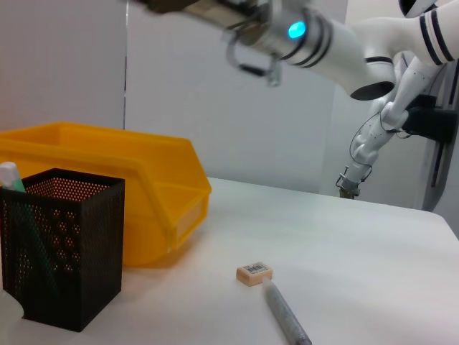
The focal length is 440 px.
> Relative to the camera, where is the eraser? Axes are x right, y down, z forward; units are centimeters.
2.7, 10.2, 44.5
